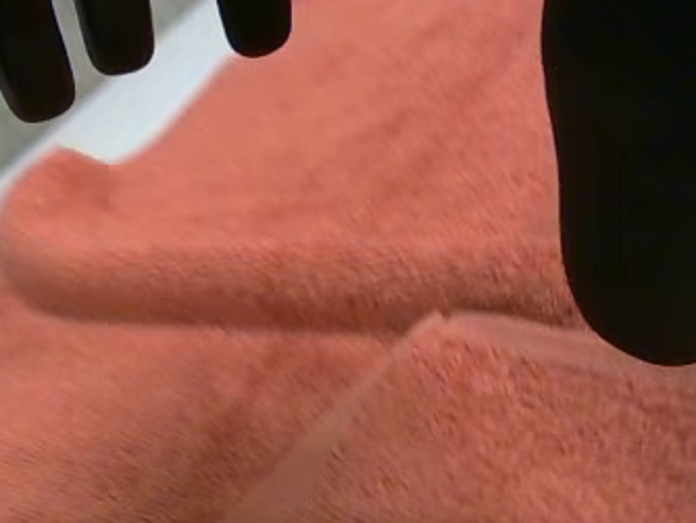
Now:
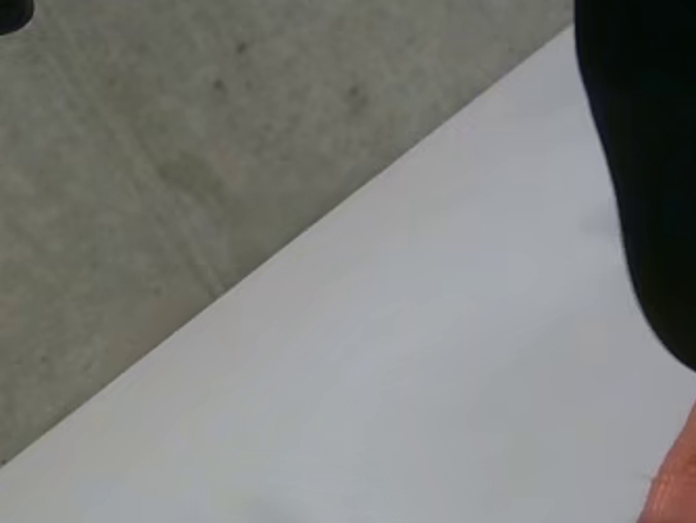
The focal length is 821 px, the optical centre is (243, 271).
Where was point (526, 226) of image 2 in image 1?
[299, 77]
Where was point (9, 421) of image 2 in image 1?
out of view
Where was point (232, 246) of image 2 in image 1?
out of view
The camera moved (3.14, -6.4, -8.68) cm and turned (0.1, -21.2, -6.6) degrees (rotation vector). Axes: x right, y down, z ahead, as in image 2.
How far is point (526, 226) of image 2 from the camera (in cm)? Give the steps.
Match in image 1: (299, 77)
Lens distortion: small
Corrected for the turn = (299, 77) rotated by (-0.1, 21.2, 6.6) degrees = (652, 85)
Disparity in y = 85 - 226 = -141 px
Pixels from centre = 85 - 271 = -186 px
Depth = (focal length * move down - pixels from centre * move ahead) / disparity = (821 * (-6.4) - (-186) * (-8.68)) / (-141) = (-5254.4 - 1614.48) / (-141) = -6868.88 / (-141) = 48.7 cm
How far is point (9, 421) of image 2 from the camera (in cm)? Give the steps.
Match in image 1: out of view, so can't triangulate
Depth by eye ≈ 65.1 cm
